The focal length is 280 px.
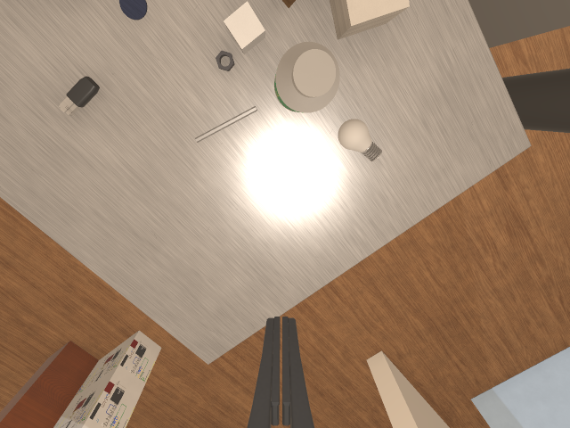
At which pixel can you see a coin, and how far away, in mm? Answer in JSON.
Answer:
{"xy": [134, 8], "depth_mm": 266}

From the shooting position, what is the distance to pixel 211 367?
1392 millimetres

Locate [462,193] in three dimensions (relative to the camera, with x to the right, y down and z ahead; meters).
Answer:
(0.723, -0.082, 1.143)

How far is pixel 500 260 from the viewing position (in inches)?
49.84

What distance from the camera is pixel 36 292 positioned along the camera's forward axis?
1.19m

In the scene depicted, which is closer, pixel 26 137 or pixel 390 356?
pixel 26 137

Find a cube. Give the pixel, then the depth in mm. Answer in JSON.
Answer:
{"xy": [245, 28], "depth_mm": 255}

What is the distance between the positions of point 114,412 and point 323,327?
87.7cm

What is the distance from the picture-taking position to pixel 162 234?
1.147 feet

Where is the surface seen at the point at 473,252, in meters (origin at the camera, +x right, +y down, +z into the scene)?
(0.834, 0.171, 1.243)

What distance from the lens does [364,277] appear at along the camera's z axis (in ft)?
4.13

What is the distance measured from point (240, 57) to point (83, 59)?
156 mm

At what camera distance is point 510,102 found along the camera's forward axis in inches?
12.50

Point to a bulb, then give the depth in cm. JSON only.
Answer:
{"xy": [358, 139], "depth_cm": 29.1}

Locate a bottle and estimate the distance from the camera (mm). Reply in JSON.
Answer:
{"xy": [306, 78], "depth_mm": 196}

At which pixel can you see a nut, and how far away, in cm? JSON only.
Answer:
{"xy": [221, 56], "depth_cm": 28.1}

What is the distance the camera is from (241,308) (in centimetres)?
39.5

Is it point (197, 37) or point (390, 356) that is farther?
point (390, 356)

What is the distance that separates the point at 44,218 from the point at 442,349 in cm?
169.6

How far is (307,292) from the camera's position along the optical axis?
391mm

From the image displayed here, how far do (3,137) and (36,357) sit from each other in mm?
1520

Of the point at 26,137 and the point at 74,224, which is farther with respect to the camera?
the point at 74,224

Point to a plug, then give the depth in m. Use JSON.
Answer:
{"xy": [79, 95], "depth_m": 0.281}
